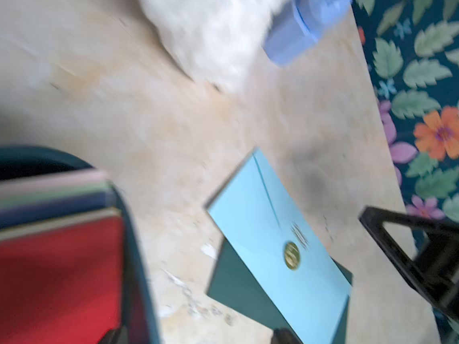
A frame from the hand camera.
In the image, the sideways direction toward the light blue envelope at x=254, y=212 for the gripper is right.
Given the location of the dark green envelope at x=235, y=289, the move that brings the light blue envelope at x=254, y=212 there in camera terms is 2.4 centimetres left, 6.7 centimetres down and 3.3 centimetres back.
